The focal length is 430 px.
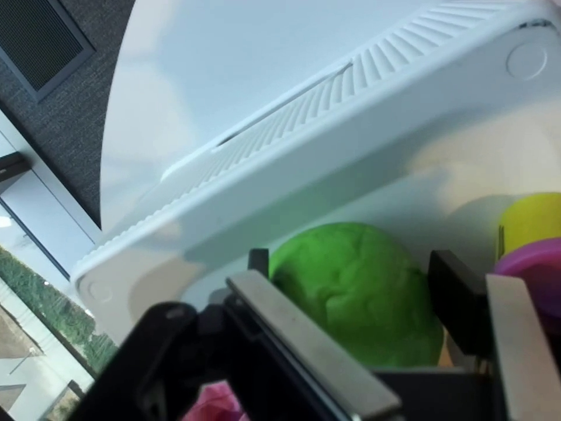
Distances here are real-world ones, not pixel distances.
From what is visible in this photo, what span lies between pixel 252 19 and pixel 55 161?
1.191 metres

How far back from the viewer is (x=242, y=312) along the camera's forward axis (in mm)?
113

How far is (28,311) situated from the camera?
4.938 ft

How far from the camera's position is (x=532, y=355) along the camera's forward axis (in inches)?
3.62

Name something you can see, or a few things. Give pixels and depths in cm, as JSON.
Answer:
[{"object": "small yellow tub", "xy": [551, 218], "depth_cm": 15.9}]

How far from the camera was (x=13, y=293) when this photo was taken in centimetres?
149.8

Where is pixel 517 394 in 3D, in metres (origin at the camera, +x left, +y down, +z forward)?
(-0.044, 0.034, 0.080)

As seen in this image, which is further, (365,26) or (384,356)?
(365,26)

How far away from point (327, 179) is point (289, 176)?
17 mm

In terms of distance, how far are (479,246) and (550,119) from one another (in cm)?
6.1

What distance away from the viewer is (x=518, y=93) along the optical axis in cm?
16.5

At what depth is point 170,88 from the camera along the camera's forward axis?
353mm

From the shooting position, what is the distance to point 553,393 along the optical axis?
0.078 m

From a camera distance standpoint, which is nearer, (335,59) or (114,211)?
(335,59)

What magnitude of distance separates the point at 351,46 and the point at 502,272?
0.223 meters

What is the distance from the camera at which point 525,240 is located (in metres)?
0.154

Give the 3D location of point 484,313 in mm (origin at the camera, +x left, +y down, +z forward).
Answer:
(-61, 31, 129)

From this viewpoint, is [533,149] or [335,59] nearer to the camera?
[533,149]
